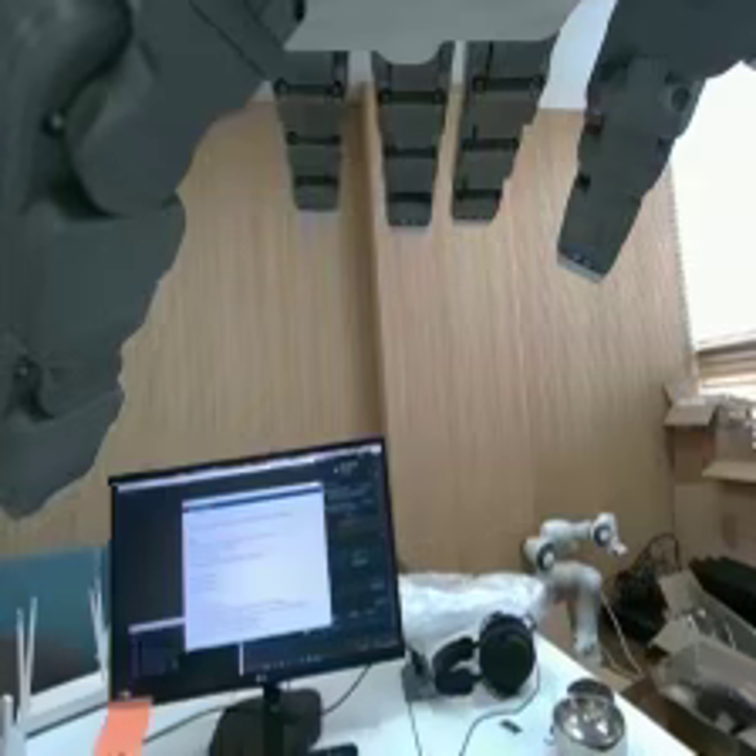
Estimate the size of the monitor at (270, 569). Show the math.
Actual size ≈ 53.2 cm
Edges: (114, 594), (394, 551)
Apparent size = √((394 - 114)² + (594 - 551)²) = 283 px
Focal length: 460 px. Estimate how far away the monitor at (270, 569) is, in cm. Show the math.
Depth = focal length × actual size / apparent size = 460 × 53.2 / 283 = 86.5 cm
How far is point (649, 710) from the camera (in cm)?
182.7
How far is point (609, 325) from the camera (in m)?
3.081
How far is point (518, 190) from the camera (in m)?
2.997
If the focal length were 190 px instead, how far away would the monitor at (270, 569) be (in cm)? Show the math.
Depth = focal length × actual size / apparent size = 190 × 53.2 / 283 = 35.7 cm
